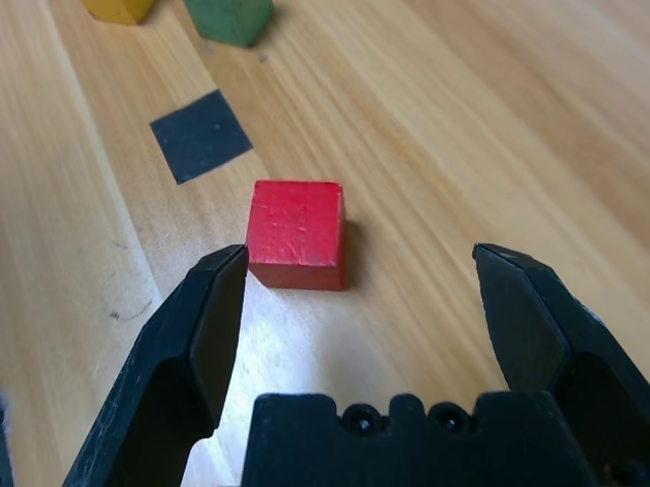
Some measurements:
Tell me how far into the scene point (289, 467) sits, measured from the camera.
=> 54 millimetres.
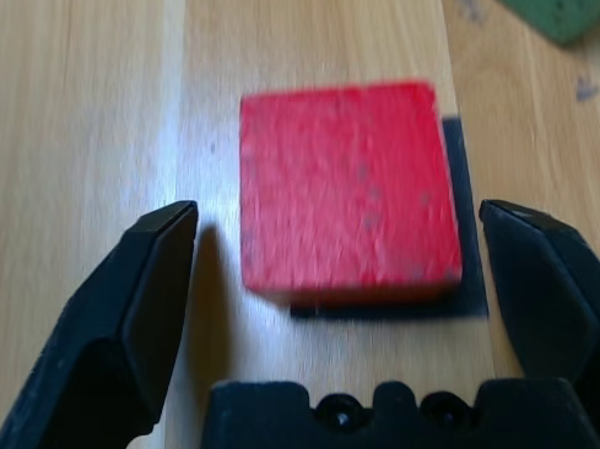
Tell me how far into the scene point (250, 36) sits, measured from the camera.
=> 144 millimetres.
